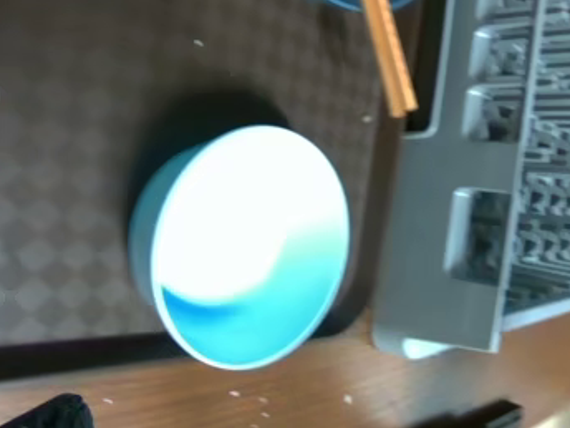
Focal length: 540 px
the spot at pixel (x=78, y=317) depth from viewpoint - 26.0 centimetres
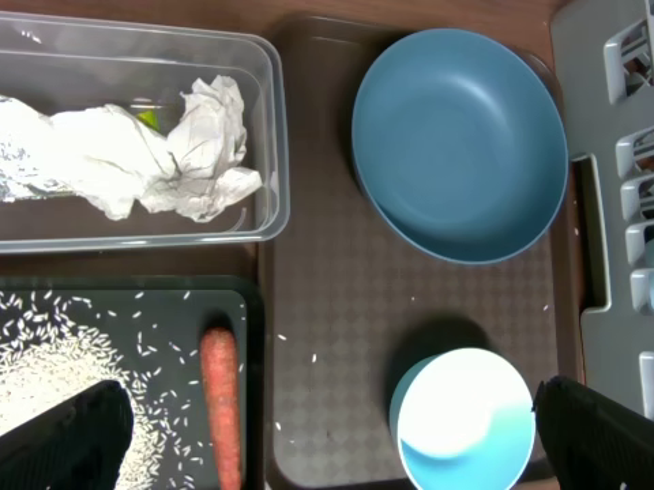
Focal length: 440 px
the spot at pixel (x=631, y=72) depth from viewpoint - 40.2 centimetres
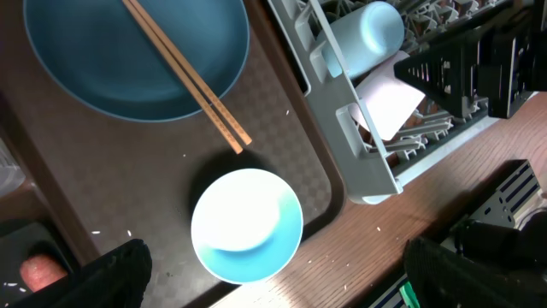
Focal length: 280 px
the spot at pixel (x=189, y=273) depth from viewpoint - 31.7 centimetres
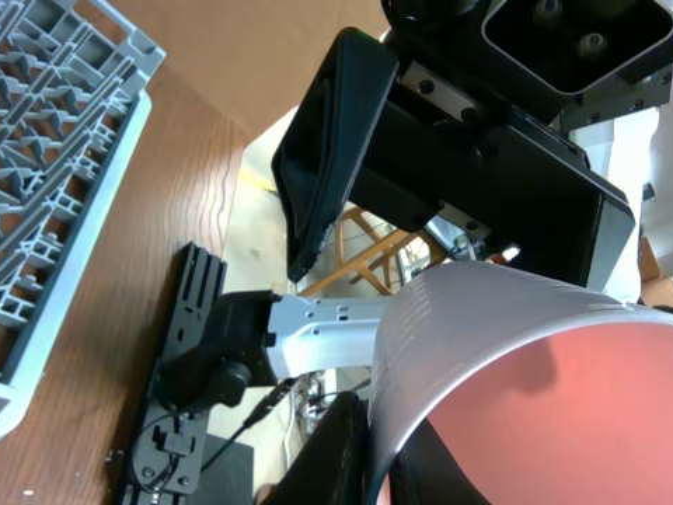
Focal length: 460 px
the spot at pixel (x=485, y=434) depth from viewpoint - 12.5 centimetres
